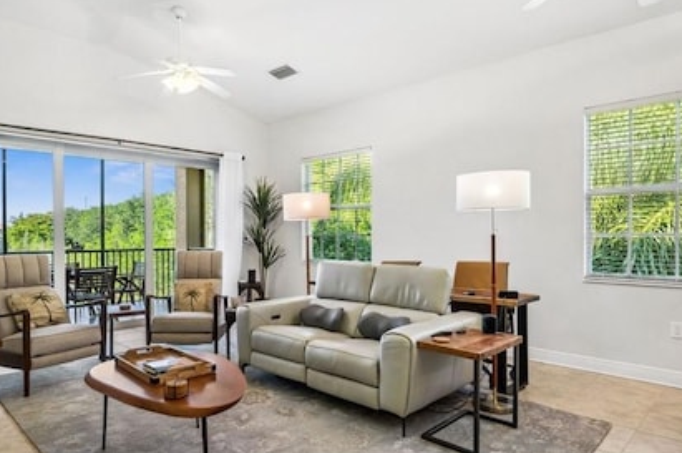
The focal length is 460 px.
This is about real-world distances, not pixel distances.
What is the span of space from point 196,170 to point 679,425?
18.4 ft

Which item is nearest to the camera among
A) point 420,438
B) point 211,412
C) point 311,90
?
point 211,412

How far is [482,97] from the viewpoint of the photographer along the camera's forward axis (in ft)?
15.4

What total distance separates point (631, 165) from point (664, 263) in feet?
2.70

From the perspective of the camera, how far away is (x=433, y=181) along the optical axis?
16.4 feet

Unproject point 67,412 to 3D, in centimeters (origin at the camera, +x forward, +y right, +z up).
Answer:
(291, -184, -124)

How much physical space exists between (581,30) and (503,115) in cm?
89

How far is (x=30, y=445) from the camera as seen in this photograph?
8.09 feet

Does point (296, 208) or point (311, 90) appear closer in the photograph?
point (296, 208)

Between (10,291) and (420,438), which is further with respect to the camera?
(10,291)

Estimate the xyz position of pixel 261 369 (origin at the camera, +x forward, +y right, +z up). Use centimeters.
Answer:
(362, -65, -115)

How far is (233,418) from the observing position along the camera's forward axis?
2882mm

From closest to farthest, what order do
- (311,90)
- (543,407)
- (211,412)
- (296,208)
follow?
(211,412), (543,407), (296,208), (311,90)

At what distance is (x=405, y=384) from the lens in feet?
8.74

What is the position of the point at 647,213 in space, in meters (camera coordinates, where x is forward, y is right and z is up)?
(3.95, 2.45, 0.10)

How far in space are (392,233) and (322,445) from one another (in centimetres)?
307

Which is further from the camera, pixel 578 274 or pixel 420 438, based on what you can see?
pixel 578 274

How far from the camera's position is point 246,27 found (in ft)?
14.3

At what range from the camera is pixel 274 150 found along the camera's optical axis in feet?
22.0

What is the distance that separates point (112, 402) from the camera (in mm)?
3126

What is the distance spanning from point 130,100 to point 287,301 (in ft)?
10.4

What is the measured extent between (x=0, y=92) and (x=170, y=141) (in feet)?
5.94

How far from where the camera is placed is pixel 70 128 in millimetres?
4725
